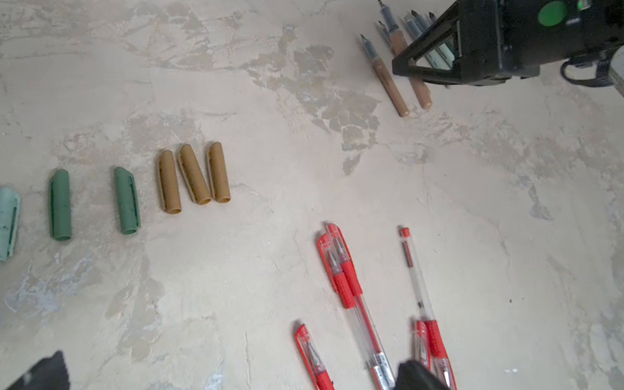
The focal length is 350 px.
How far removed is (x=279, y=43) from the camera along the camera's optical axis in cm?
43.7

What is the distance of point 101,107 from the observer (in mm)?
308

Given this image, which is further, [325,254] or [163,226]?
[325,254]

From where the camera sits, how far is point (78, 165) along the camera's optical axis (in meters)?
0.28

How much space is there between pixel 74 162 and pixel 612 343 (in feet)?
1.89

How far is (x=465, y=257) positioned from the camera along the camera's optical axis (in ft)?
1.38

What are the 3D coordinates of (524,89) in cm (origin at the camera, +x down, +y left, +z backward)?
(-14.5, -29.8, -59.0)

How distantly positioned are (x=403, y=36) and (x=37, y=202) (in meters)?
0.51

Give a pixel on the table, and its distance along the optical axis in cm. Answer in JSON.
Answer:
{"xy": [237, 44], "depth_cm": 40.9}

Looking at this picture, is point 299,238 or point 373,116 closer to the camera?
point 299,238

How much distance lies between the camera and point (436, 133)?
481 mm

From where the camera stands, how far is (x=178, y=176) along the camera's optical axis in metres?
0.32

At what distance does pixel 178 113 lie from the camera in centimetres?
34.1

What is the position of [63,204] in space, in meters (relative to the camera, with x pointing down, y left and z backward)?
(0.008, 0.208, -0.253)

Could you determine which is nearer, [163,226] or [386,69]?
[163,226]

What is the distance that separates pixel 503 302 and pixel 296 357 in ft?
0.77

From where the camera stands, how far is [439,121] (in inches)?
19.36

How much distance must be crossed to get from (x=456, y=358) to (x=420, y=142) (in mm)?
224
